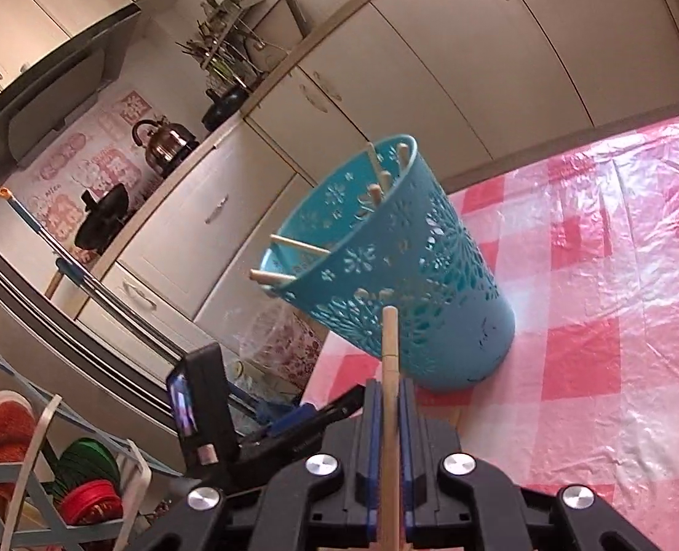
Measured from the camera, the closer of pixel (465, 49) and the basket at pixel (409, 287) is the basket at pixel (409, 287).
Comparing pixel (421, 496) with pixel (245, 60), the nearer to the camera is pixel (421, 496).
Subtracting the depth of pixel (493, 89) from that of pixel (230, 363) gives 0.176 m.
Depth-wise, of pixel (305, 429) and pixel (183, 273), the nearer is pixel (305, 429).
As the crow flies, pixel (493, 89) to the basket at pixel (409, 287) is 1.018 m.
